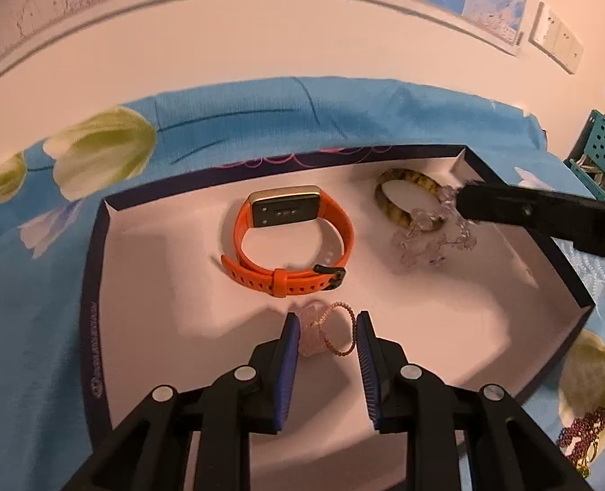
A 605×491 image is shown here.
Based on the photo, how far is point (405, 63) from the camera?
0.254m

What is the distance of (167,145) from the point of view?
0.222 m

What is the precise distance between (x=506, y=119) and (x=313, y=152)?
0.395m

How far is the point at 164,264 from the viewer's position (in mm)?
145

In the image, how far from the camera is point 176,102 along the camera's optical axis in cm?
20.4

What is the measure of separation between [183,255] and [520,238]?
0.814 ft

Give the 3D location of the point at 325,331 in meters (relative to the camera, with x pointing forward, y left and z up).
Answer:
(0.130, -0.011, -0.042)

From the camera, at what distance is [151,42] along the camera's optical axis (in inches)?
6.40

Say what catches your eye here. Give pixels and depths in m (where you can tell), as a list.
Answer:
- pink bracelet (331, 333)
- box tray (95, 284): 0.113 m

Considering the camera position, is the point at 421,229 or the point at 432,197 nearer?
the point at 421,229

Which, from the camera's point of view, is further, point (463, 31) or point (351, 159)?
point (463, 31)

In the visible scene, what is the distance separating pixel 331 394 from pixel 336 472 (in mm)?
38

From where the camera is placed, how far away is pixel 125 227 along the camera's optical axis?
6.01 inches

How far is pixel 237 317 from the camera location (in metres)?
0.132

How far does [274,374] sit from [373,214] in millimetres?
133

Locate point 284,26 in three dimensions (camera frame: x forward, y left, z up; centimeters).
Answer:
(19.3, 2.1, 19.9)

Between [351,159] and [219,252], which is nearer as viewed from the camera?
[219,252]

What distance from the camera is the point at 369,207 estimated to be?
18.6cm
